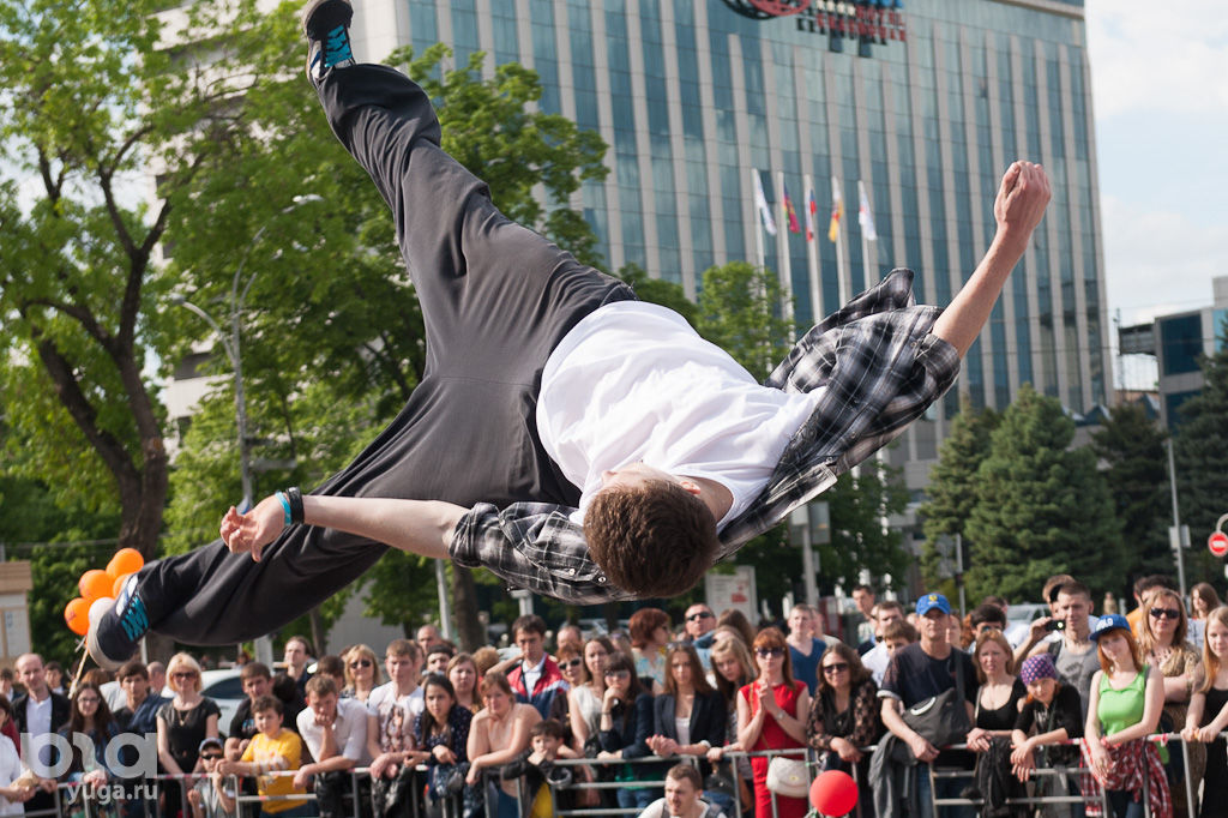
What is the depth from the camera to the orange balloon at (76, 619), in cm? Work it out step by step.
Opposite edges: (80, 597), (74, 633)
Physical size across the view ≈ 19.0 cm
Size in the image = sqrt((80 - 74)^2 + (633 - 597)^2) = 36 px
Focal length ≈ 1490 px
Distance from the camera = focal length * physical size / size in the image = 1490 * 19.0 / 36 = 786.4 cm
